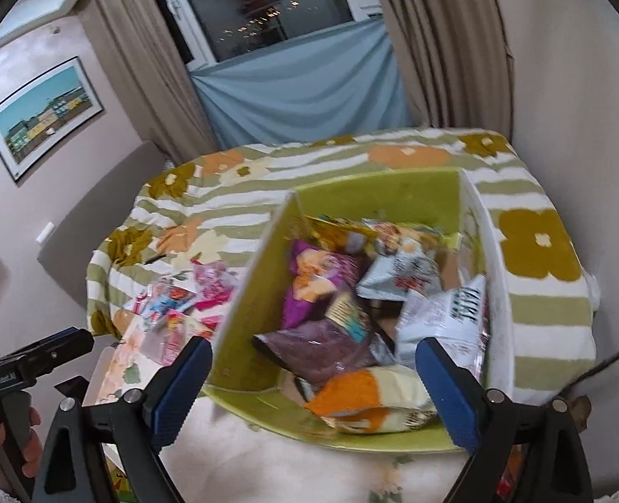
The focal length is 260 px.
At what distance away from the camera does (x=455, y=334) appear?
178 millimetres

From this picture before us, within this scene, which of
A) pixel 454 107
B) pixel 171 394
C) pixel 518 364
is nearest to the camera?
pixel 171 394

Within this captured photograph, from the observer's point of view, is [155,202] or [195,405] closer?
[195,405]

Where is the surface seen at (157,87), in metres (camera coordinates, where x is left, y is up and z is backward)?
(0.893, 0.986, -1.144)

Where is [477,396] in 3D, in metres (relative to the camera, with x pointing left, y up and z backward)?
(-0.054, -0.046, -0.063)

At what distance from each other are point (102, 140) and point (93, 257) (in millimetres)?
874

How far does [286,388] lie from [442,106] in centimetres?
132.7

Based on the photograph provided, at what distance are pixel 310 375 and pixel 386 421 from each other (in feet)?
0.302

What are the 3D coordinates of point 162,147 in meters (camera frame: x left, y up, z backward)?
(1.005, 0.724, -1.501)

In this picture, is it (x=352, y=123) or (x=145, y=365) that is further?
(x=352, y=123)

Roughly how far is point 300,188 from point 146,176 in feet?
4.903

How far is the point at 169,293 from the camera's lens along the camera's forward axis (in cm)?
43.5

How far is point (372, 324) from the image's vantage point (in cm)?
25.4

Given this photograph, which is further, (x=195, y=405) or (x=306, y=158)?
(x=306, y=158)

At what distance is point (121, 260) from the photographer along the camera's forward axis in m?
0.966

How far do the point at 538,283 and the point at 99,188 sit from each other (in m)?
1.873

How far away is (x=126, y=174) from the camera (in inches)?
50.04

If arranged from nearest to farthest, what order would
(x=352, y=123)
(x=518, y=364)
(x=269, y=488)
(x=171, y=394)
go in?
(x=171, y=394) < (x=269, y=488) < (x=518, y=364) < (x=352, y=123)

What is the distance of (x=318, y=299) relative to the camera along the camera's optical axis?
0.274m

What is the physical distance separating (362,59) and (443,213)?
1214 mm

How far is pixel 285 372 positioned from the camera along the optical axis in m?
0.301

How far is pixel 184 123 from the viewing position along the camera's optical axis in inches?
52.76

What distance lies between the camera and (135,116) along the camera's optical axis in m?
1.307
